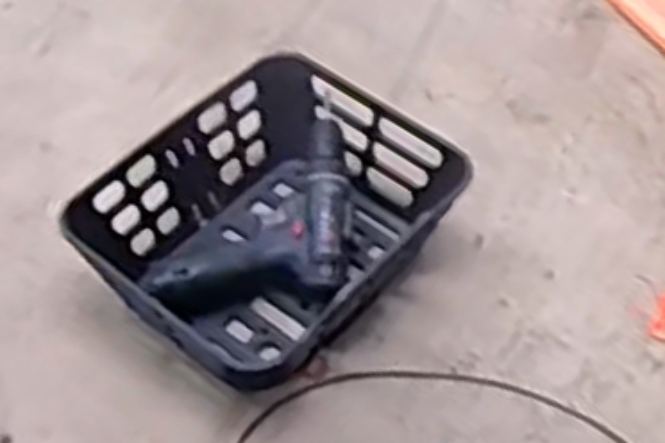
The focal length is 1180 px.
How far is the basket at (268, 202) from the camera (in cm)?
113.4
